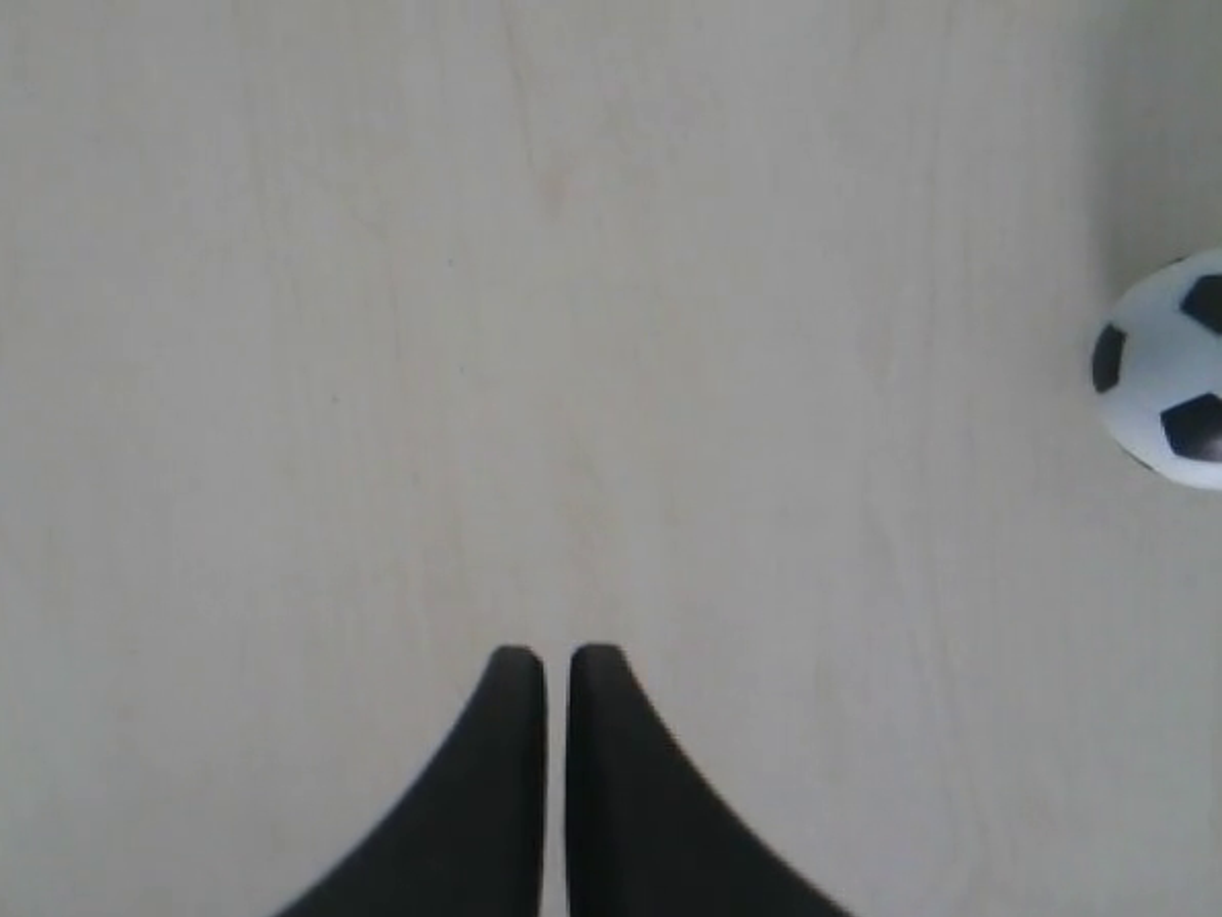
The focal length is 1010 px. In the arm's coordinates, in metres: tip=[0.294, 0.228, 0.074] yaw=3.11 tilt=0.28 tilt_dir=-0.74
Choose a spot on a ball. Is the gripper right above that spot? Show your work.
Ball: at (1165, 370)
Spot straight below the gripper: (640, 547)
Offset right in the picture ≈ 0.077 m
Offset up in the picture ≈ 0.040 m
Picture right, in the arm's axes = (cos(yaw), sin(yaw)) = (cos(3.11), sin(3.11)) = (-1.000, 0.032)
Picture up, in the arm's axes = (-sin(yaw), cos(yaw)) = (-0.032, -1.000)
Move = offset right × picture right + offset up × picture up = 0.077 × (-1.000, 0.032) + 0.040 × (-0.032, -1.000) = (-0.078, -0.038) m
Goal = tip + move = (0.294, 0.228) + (-0.078, -0.038) = (0.216, 0.190) m
Distance to move = √((-0.078)² + (-0.038)²) = 0.087 m
Lined up (within 0.02 m)? 0.087 ≥ 0.02, so no
